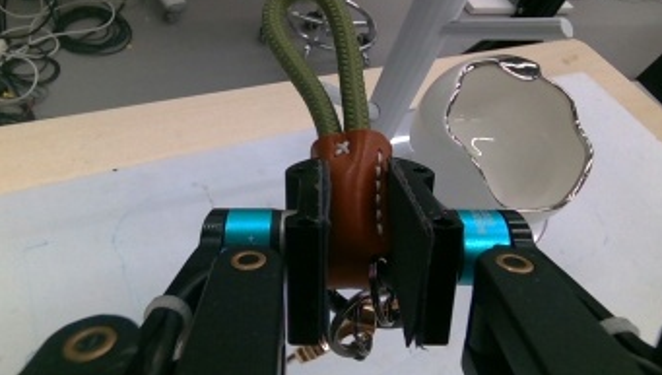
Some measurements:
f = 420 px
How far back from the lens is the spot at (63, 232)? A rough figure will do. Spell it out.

twenty-seven centimetres

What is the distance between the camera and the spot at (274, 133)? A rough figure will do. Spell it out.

thirty-nine centimetres

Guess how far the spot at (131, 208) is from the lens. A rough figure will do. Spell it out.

thirty centimetres

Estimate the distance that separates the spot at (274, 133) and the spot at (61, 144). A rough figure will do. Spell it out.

eighteen centimetres

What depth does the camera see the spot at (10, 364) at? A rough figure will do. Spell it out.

twenty-three centimetres

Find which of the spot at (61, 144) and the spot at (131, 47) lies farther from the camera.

the spot at (131, 47)

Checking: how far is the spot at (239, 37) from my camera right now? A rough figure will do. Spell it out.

one hundred forty-five centimetres

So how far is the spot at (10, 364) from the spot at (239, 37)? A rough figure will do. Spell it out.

one hundred thirty-eight centimetres

